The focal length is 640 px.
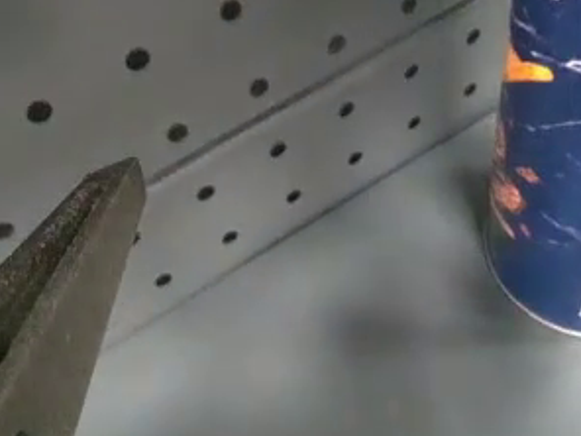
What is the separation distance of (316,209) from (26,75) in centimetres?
10.5

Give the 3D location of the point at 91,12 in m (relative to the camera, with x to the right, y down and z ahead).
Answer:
(-0.041, -0.043, 0.138)

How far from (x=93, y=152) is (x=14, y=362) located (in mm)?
86

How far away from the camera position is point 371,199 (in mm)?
222

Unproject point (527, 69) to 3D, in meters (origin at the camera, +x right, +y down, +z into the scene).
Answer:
(0.053, -0.033, 0.141)

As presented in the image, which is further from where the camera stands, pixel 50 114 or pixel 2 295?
pixel 50 114

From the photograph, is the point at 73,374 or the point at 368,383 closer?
the point at 73,374

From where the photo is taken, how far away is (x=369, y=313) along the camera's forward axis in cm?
19.8

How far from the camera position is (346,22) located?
17.3cm

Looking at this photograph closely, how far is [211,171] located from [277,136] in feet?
0.072

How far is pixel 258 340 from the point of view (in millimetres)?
201

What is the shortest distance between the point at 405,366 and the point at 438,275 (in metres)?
0.032

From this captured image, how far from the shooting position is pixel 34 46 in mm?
137

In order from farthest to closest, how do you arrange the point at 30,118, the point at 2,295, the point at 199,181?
the point at 199,181 > the point at 30,118 > the point at 2,295

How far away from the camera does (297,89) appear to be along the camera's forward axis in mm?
180

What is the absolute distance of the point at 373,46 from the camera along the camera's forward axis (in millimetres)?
184

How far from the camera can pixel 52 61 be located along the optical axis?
14.1 centimetres

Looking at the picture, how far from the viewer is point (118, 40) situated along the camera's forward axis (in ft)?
0.476

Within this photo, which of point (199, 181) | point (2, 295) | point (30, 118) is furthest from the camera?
point (199, 181)

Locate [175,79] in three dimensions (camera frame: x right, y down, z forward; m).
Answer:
(-0.027, -0.034, 0.159)

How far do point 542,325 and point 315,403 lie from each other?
0.071 metres

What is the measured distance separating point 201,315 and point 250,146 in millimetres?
60

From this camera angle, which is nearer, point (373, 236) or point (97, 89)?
point (97, 89)
